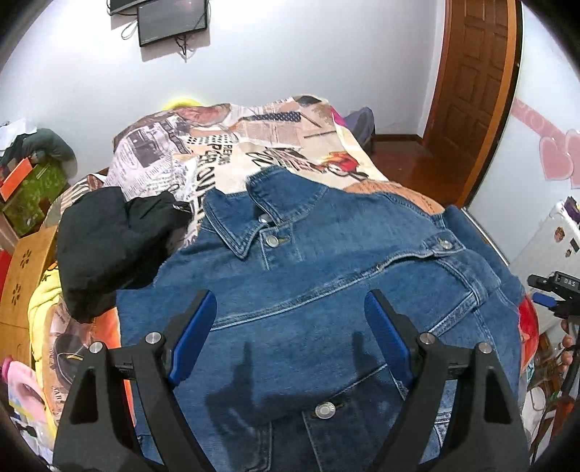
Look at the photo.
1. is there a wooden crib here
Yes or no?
No
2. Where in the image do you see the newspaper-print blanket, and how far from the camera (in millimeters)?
x=232, y=156, 412 mm
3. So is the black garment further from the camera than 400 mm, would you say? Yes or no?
No
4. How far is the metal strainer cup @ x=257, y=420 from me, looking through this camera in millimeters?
I can't answer that: there isn't a metal strainer cup in the photo.
